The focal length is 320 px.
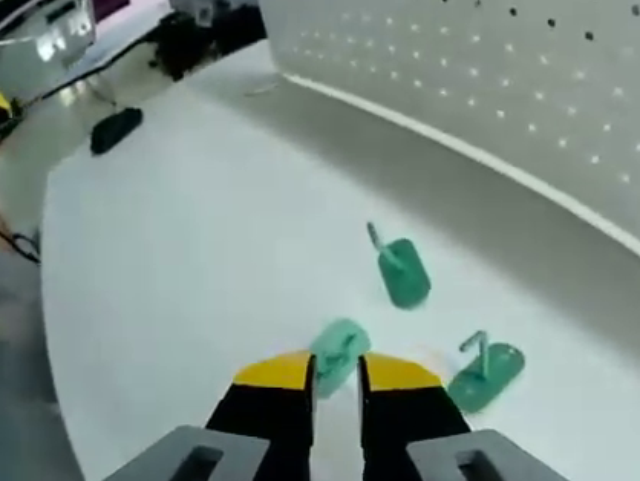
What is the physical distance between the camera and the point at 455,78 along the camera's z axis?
20.4 centimetres

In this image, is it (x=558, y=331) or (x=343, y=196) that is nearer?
(x=558, y=331)

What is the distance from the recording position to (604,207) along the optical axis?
6.35 inches

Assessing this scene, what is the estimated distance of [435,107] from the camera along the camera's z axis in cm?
24.0

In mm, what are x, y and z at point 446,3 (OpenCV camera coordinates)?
(84, -158, 164)

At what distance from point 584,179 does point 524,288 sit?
9.0 cm

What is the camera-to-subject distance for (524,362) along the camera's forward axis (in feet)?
0.433

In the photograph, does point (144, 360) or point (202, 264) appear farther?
point (202, 264)

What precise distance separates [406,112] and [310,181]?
110mm

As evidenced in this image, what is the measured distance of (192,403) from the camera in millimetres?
162

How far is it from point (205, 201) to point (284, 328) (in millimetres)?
142

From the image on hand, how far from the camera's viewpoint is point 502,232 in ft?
0.630

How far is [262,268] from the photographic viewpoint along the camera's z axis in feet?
0.702

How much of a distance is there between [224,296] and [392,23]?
0.240m

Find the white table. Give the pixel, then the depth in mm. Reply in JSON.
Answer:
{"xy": [178, 284], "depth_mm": 219}

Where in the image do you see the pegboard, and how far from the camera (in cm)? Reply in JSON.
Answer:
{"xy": [576, 23], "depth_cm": 10.5}

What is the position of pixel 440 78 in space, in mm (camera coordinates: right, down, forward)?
(92, -123, 215)

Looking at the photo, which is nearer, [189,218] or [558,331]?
[558,331]

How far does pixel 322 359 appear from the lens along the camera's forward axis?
161 millimetres
